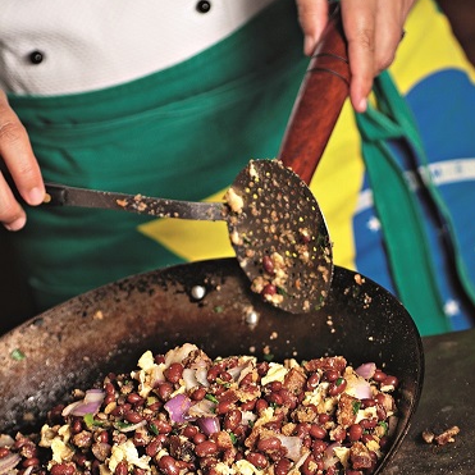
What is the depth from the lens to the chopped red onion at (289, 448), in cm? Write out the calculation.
Edge pixels: (294, 436), (294, 462)
Physical span across the line of sight: about 1.9 cm
Apparent span = 462 - 436 = 26 px
Focal length: about 2220 px
Depth = focal length * physical span / apparent span = 2220 * 1.9 / 26 = 162.2 cm
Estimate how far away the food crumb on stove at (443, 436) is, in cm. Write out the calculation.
Edge pixels: (421, 439), (459, 432)
Physical span across the line of sight: about 3.0 cm
Apparent span = sqrt((459 - 421)^2 + (439 - 432)^2) = 39 px
Depth = focal length * physical span / apparent span = 2220 * 3.0 / 39 = 170.8 cm
